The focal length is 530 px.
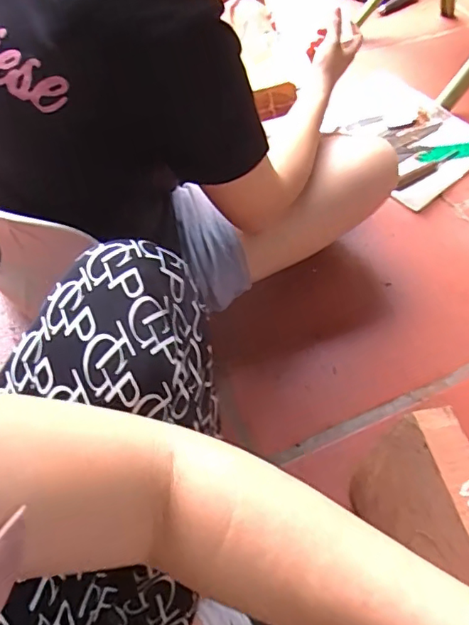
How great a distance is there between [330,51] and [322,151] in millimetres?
156

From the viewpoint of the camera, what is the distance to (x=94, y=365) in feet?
1.27

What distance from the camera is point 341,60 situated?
0.73 metres

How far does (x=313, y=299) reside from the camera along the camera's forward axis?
0.82 metres

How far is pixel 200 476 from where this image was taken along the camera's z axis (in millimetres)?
281

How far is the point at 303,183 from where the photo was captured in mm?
690

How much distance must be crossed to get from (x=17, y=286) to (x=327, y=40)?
55.6 centimetres

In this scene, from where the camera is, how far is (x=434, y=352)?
2.570 feet

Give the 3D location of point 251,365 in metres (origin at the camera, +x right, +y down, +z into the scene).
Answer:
(0.025, 0.070, 0.772)

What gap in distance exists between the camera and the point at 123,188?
0.56 m

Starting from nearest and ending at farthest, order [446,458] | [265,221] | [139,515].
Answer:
[139,515]
[446,458]
[265,221]

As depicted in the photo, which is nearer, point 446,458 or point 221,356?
point 446,458

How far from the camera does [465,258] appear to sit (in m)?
0.88

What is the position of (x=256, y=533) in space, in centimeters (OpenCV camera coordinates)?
(1.0, 10.2, 27.1)

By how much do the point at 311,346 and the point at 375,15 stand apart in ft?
3.26

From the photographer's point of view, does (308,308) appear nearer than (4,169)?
No

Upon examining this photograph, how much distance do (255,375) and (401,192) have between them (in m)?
0.45

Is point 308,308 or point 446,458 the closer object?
point 446,458

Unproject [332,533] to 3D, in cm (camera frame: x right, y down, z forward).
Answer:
(4.7, 10.4, 27.6)

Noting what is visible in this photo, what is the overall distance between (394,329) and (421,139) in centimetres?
46.2

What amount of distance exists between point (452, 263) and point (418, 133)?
33.1 centimetres

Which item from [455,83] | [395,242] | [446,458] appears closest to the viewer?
[446,458]

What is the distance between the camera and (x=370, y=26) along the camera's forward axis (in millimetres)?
1251
